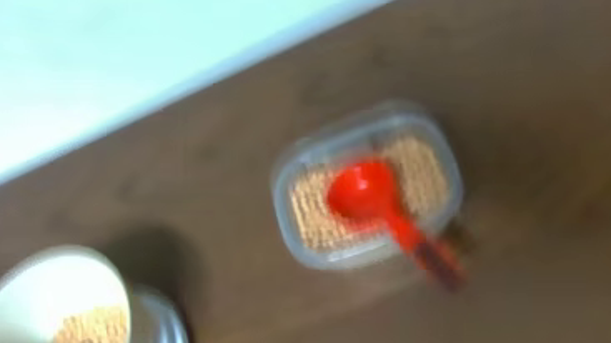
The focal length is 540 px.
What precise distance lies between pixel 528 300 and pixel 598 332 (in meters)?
0.059

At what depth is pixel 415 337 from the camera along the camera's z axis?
457 millimetres

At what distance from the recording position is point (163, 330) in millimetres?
506

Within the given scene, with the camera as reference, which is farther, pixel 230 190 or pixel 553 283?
pixel 230 190

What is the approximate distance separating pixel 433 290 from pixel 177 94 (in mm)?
408

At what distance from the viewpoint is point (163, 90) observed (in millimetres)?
688

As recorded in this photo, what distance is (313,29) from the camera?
0.671 m

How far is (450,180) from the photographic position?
44.4cm

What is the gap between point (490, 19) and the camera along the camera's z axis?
1.977ft

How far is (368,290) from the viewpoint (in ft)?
1.619

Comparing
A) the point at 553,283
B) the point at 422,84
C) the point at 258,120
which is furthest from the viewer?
the point at 258,120

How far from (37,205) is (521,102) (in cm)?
57.9

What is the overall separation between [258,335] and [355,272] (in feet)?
0.355

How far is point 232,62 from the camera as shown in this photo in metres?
0.679

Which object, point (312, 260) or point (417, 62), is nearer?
point (312, 260)

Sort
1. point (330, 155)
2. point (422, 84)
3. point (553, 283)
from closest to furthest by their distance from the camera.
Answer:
point (553, 283)
point (330, 155)
point (422, 84)

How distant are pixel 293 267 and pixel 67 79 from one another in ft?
1.110

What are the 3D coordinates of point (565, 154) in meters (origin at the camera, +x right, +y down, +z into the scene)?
(0.248, -0.017, 0.492)

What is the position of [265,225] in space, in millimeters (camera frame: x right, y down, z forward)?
(-39, 56, 567)

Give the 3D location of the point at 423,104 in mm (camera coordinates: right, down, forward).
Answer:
(129, -72, 576)

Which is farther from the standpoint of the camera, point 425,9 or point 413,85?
point 425,9

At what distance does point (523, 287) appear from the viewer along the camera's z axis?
17.52 inches

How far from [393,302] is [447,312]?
49 mm
